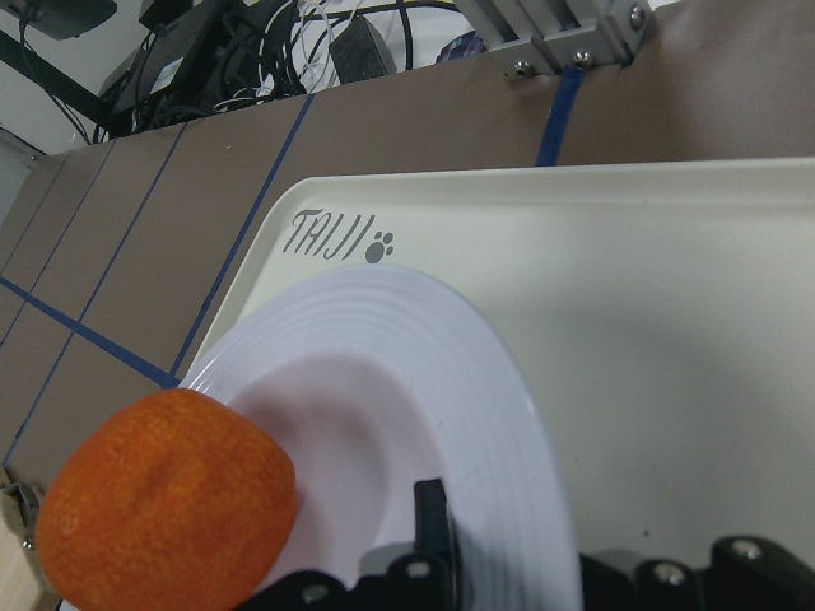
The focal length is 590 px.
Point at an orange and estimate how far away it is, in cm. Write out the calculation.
Pixel: (168, 512)
Endpoints: (73, 454), (261, 579)
Apparent span = √((261 - 73)² + (579 - 454)²) = 226 px
Real span ≈ 6.1 cm
Depth = focal length × real span / apparent span = 590 × 6.1 / 226 = 15.9 cm
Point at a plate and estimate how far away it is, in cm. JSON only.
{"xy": [375, 374], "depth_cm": 15.4}
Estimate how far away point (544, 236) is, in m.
0.239
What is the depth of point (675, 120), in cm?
22.3
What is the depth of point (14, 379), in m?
0.638
